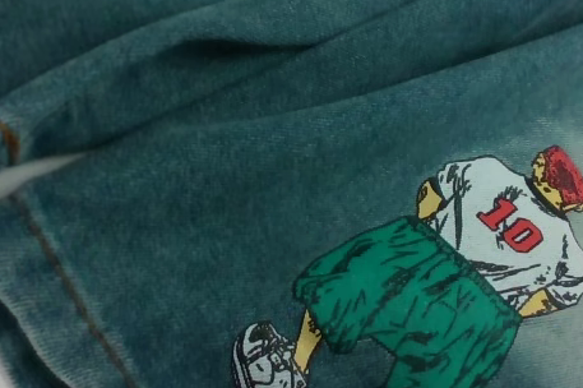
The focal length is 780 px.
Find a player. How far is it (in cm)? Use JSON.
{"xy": [439, 285], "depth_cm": 24.1}
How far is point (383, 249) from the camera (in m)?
0.240
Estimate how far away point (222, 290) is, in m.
0.214
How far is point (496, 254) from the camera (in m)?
0.259
